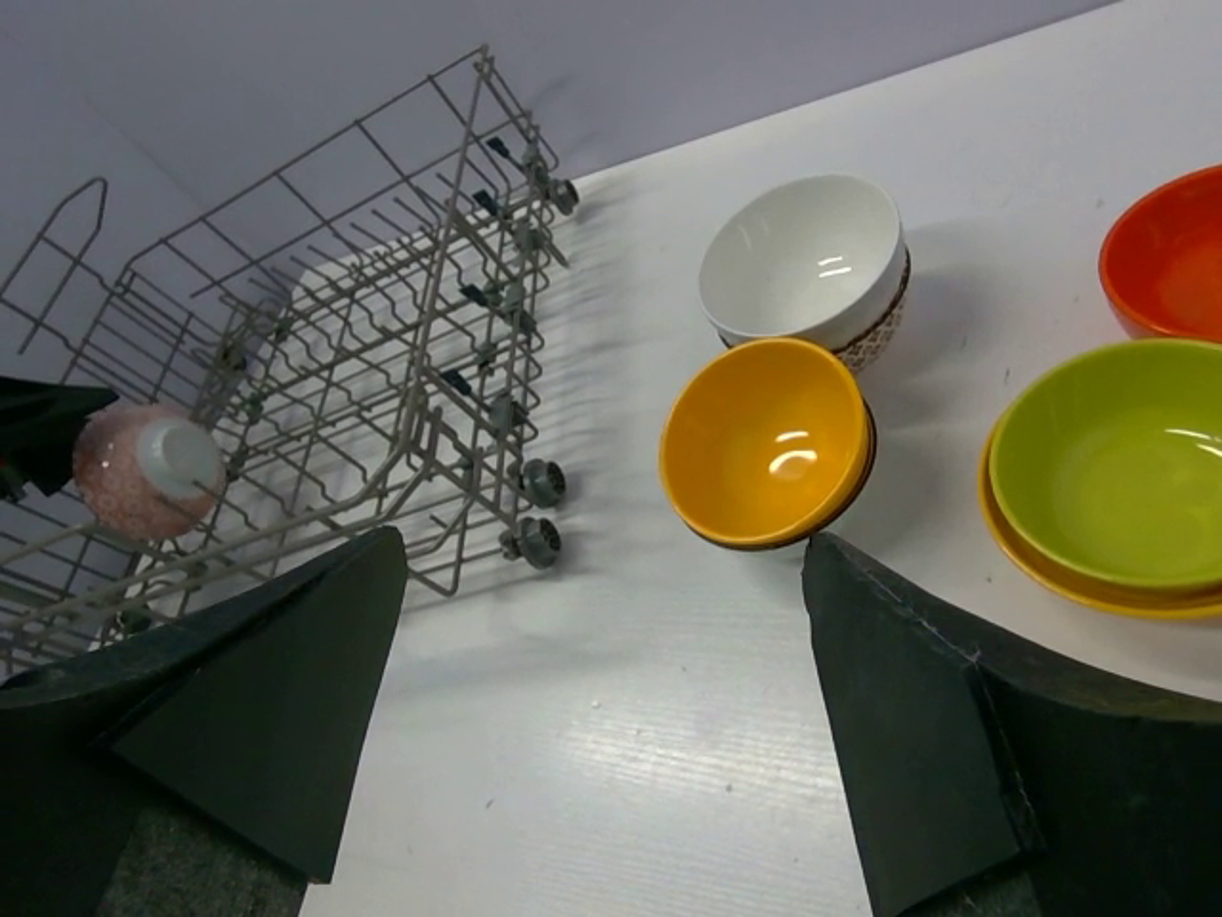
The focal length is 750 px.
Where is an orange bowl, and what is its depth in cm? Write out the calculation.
Position in the image: (764, 440)
Edges: (665, 494), (862, 396)
Span in the image = √((862 − 665)² + (494 − 396)²) = 220 px
Physical span ≈ 11.1 cm
Distance from the camera = focal length × physical span ÷ span in the image = 750 × 11.1 ÷ 220 = 37.8 cm
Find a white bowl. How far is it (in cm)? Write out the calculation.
Position in the image: (802, 258)
Edges: (710, 246), (907, 284)
Span in the image = √((907 − 710)² + (284 − 246)²) = 201 px
Physical span ≈ 11.9 cm
Distance from the camera = focal length × physical span ÷ span in the image = 750 × 11.9 ÷ 201 = 44.4 cm
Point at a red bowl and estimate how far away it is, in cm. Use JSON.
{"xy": [1169, 251], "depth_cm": 36.8}
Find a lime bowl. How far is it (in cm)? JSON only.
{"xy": [1117, 461], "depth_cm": 34.0}
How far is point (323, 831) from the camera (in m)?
0.110
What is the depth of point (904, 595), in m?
0.107
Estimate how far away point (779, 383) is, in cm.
40.6
